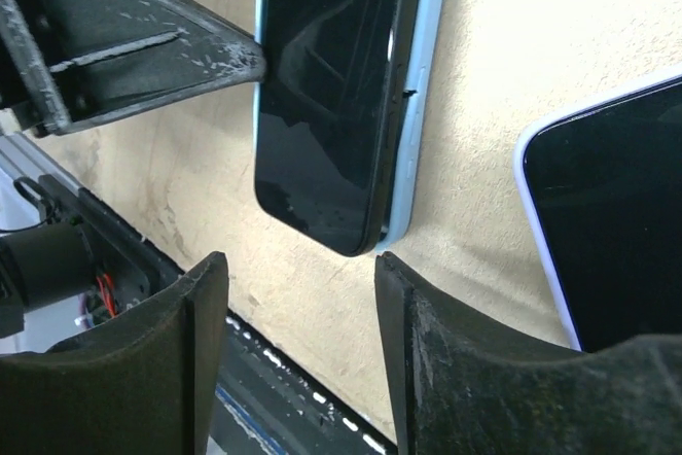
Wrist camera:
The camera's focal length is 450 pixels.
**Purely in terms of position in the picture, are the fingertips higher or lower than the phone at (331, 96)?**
Lower

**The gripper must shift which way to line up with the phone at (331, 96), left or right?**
Right

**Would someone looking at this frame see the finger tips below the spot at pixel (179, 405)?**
No

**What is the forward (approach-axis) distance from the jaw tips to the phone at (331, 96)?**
50 mm

